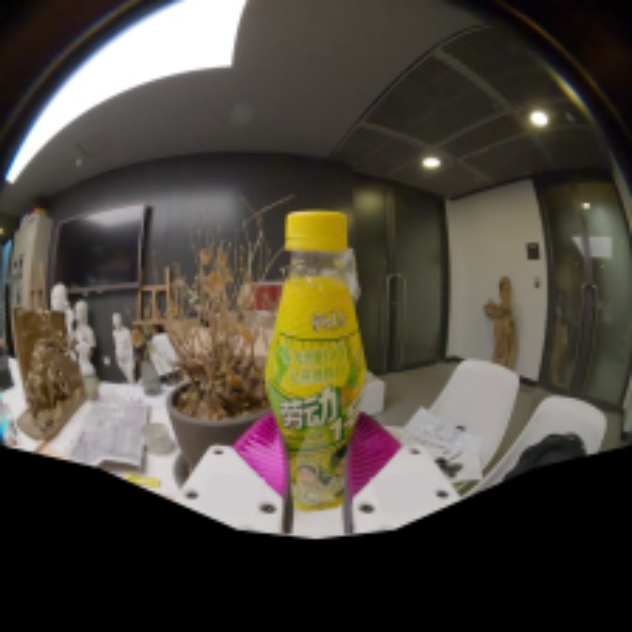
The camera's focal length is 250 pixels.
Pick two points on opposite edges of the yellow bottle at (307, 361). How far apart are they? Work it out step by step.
Actual size ≈ 4.0 cm
Opposite edges: (269, 361), (362, 361)
Size in the image = 362 − 269 = 93 px
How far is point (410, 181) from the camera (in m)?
2.961
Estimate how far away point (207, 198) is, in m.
2.176
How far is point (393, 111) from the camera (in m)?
1.469
